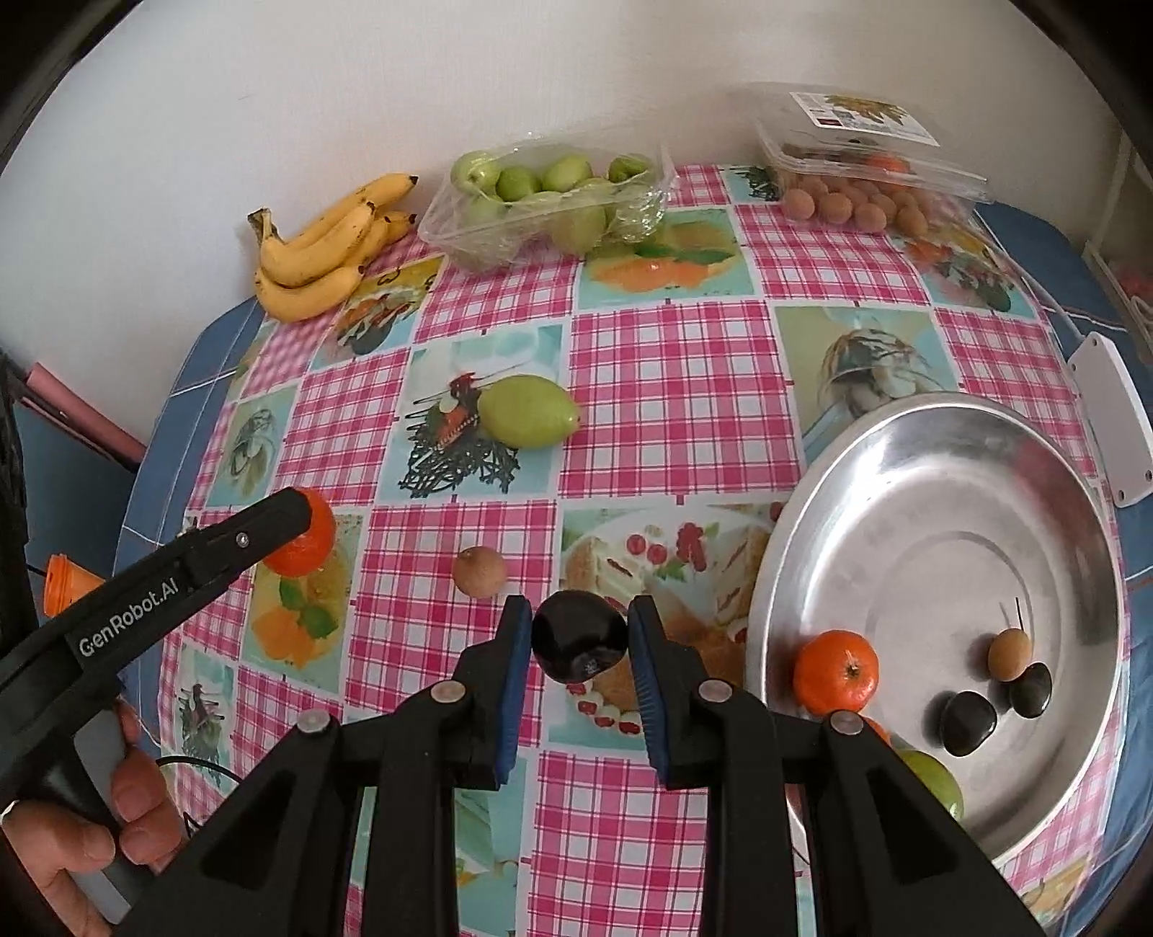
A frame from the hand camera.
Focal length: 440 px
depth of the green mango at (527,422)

About 8.5 inches

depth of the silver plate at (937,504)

About 6.6 inches

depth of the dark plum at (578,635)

About 4.8 inches

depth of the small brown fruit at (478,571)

About 7.9 inches

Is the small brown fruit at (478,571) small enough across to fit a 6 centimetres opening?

Yes

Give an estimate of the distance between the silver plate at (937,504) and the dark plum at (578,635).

About 7.6 inches

